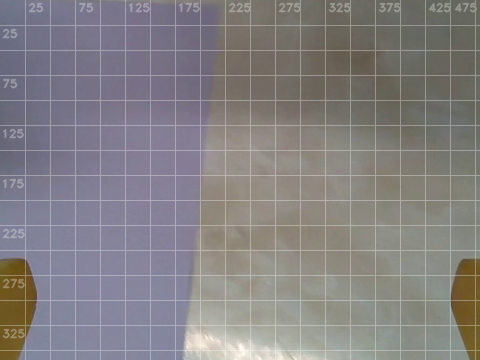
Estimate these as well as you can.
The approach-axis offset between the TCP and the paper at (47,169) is 97 mm.
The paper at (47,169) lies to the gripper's left.
